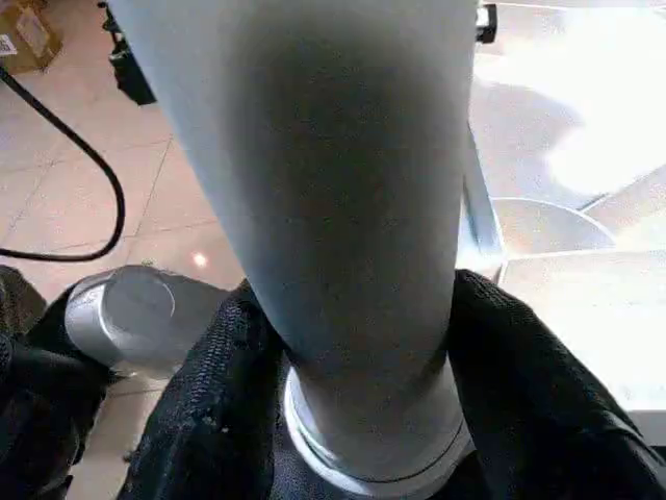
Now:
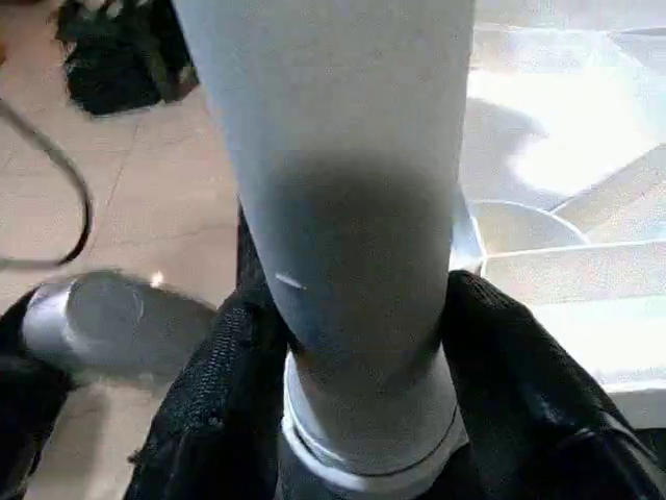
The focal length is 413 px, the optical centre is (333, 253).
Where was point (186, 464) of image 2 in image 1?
on the gripper
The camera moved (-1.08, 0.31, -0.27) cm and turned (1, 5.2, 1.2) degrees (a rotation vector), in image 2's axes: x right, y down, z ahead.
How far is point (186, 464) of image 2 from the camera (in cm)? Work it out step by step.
Match in image 1: it moves with the camera, so can't triangulate
Depth by eye ≈ 5.8 cm
